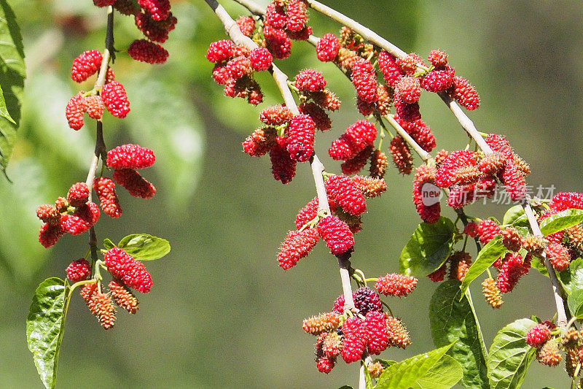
I want to know how far the unripe mulberry at [130, 157] is from the camera. Round it. Reply in plain English.
=> The depth is 47 centimetres.
The spot at [22, 186] from the red mulberry fruit at [127, 270], distance? Round it. Reply in plain English.
=> ~16 centimetres
How do the spot at [165, 138] and the cluster of mulberry fruit at [359, 325] compare, which is closer to the camera? Reply in plain English.
=> The cluster of mulberry fruit at [359, 325], it seems.
Check the photo: how much farther is the spot at [22, 186] than the spot at [568, 237]? Round it. Reply in plain English.
=> Around 15 centimetres deeper.
distance camera the red mulberry fruit at [127, 270]
Round it. Reply in plain English.
=> Somewhere near 46 centimetres.
Estimate how far the unripe mulberry at [130, 157] lies from the cluster of mulberry fruit at [359, 325] in the physical scene. Round it. Reply in plain English.
=> Close to 14 centimetres.
Depth of the spot at [41, 322] from the viewer? Round it. Reply in plain English.
=> Close to 45 centimetres.
